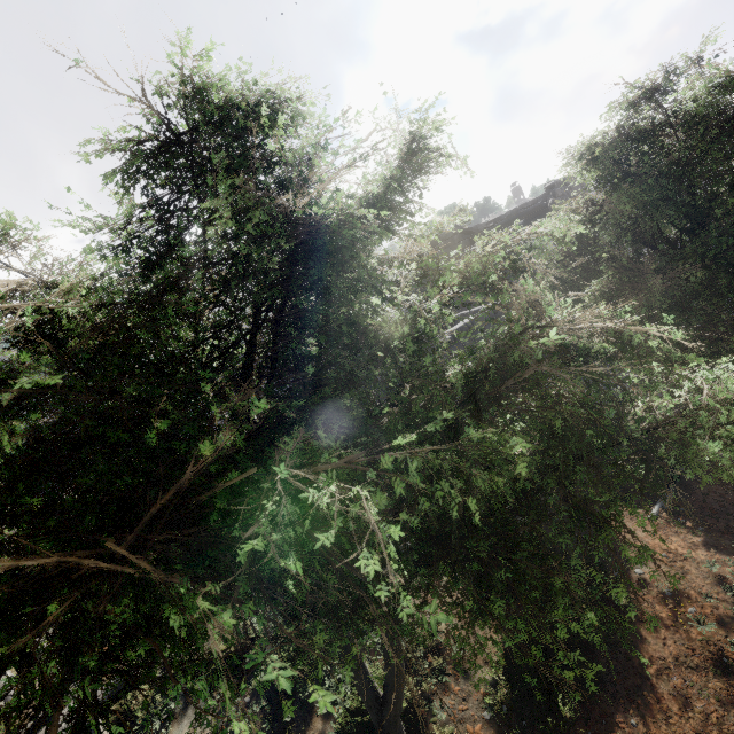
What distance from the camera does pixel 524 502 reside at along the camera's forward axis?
3561 millimetres

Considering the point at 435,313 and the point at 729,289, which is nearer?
the point at 435,313

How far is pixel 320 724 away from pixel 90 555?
24.9 ft

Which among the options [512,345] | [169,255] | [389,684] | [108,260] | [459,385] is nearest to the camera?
[512,345]

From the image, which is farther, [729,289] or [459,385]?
[729,289]

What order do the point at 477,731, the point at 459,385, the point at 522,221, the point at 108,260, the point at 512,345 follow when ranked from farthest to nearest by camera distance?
the point at 522,221
the point at 477,731
the point at 108,260
the point at 459,385
the point at 512,345

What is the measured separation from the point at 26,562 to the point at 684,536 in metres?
10.3

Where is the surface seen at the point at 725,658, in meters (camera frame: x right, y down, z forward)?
(5.49, 4.47, 5.62)

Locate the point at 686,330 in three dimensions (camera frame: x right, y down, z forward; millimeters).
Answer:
(4967, -562, 5707)

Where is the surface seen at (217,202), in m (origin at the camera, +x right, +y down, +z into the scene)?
(-0.85, -0.94, 2.09)

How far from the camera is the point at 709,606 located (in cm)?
617

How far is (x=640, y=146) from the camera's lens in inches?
276

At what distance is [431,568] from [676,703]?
6.25 meters

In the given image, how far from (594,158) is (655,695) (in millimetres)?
9111

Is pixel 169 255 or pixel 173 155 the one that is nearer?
pixel 173 155

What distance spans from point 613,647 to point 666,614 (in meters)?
1.12

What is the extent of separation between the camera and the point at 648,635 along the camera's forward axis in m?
6.26

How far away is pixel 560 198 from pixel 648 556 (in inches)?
716

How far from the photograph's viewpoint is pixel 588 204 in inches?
273

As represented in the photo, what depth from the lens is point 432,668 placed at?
6750 millimetres

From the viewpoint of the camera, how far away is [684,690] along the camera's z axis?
18.1ft

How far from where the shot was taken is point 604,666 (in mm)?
5953

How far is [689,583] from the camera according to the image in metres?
6.64
